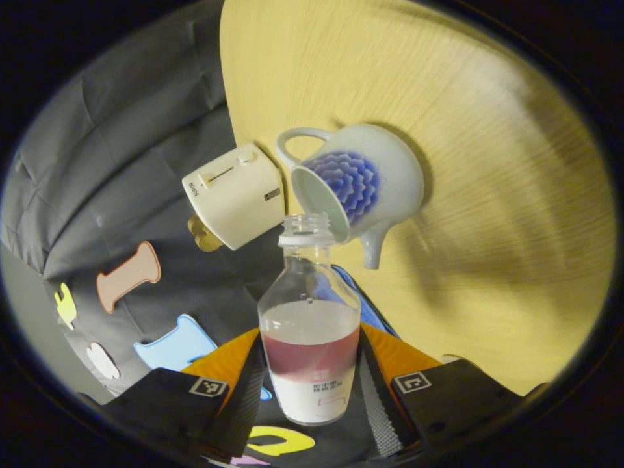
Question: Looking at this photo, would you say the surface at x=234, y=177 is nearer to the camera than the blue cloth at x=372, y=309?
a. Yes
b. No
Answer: a. Yes

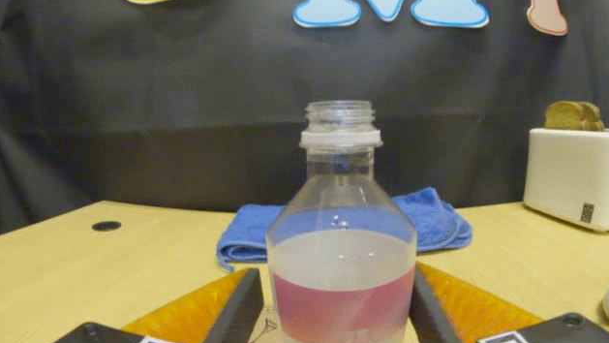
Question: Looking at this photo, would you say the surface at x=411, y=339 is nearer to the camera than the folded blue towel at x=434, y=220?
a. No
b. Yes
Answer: b. Yes

